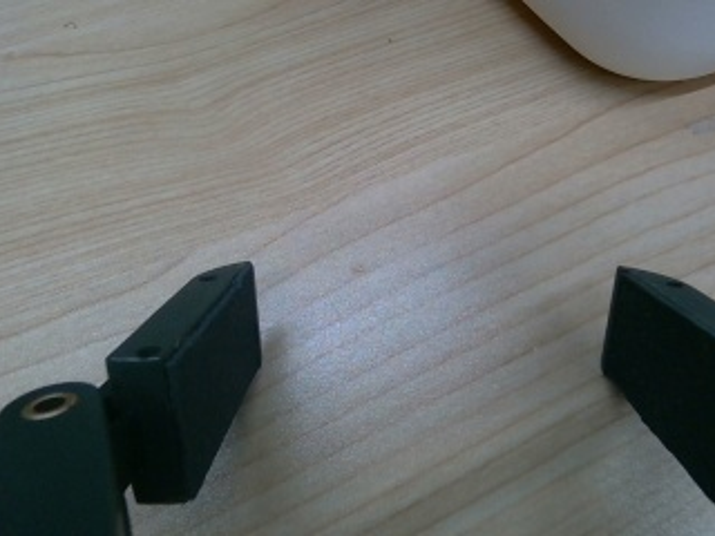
I need to know if pixel (x=378, y=474) is closer than 4.3 cm to the camera.
A) No
B) Yes
A) No
Tell me the distance from the viewpoint to pixel (x=293, y=280).
A) 5.8 cm
B) 11.6 cm
B) 11.6 cm
what depth is pixel (x=363, y=409) at
A) 15.2 cm
B) 10.1 cm
C) 22.9 cm
D) 34.4 cm
B) 10.1 cm
What's the spatial distance between pixel (x=394, y=244) and pixel (x=611, y=396)?
A) 5.9 cm
B) 12.9 cm
C) 28.2 cm
D) 2.7 cm
A) 5.9 cm
What's the depth to pixel (x=394, y=244)?
A) 11.9 cm
B) 33.2 cm
C) 19.9 cm
D) 7.1 cm
A) 11.9 cm
What depth would a depth sensor at the camera report for pixel (x=237, y=155)?
A) 27.1 cm
B) 13.4 cm
B) 13.4 cm
Estimate depth: pixel (x=519, y=164).
A) 135.0 cm
B) 12.9 cm
C) 61.8 cm
D) 28.3 cm
B) 12.9 cm
